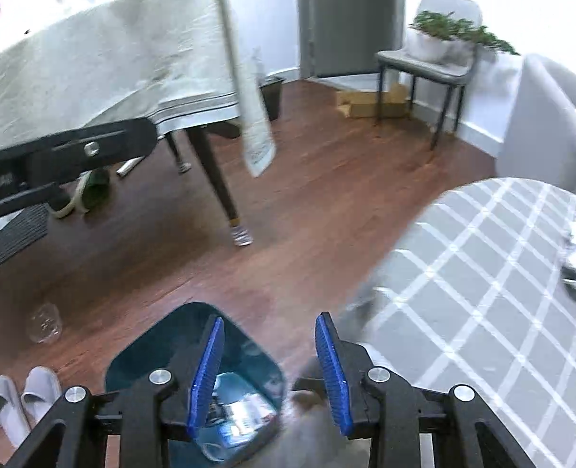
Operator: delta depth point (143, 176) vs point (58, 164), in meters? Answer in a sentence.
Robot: The distance from the camera to point (143, 176) exceeds that to point (58, 164) by 1.133m.
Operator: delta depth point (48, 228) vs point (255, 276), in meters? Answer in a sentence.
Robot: The distance from the camera to point (48, 228) exceeds that to point (255, 276) by 0.185m.
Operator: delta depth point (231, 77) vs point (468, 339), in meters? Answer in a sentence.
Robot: The distance from the camera to point (231, 77) exceeds that to point (468, 339) by 0.346m.
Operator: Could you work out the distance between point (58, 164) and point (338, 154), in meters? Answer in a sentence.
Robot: distance from point (58, 164) to point (338, 154) is roughly 1.267m
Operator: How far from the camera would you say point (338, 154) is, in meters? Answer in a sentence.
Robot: From the look of it, point (338, 154) is 1.258m from the camera.
